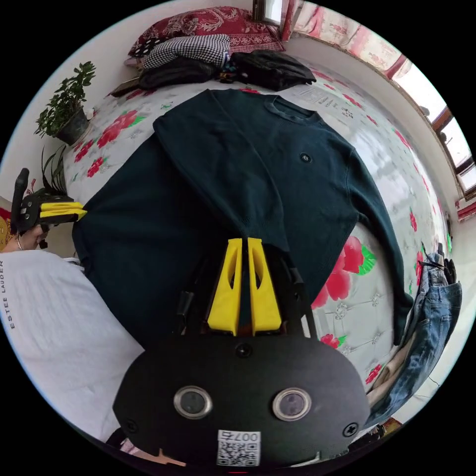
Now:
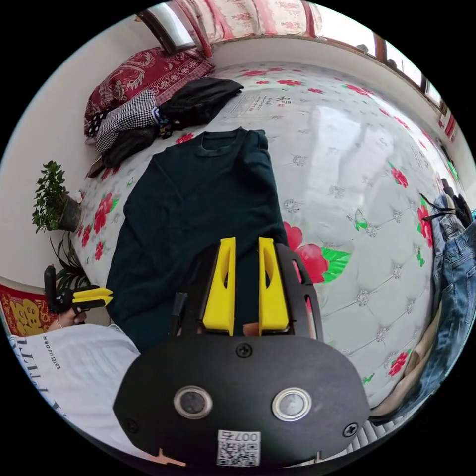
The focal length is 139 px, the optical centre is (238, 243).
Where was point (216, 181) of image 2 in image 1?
[286, 140]
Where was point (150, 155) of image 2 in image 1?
[201, 89]
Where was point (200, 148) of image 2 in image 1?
[271, 106]
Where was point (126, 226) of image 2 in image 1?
[149, 142]
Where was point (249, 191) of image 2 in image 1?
[318, 166]
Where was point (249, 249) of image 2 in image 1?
[311, 216]
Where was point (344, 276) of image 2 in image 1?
[369, 274]
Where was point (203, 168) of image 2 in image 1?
[272, 123]
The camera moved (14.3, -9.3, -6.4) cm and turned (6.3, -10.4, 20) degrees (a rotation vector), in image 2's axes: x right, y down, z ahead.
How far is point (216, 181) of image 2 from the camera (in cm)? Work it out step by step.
Match in image 1: (286, 140)
Lens distortion: too large to triangulate
Depth by eye ≈ 36.1 cm
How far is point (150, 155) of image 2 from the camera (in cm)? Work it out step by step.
Match in image 1: (201, 89)
Lens distortion: too large to triangulate
Depth by eye ≈ 51.9 cm
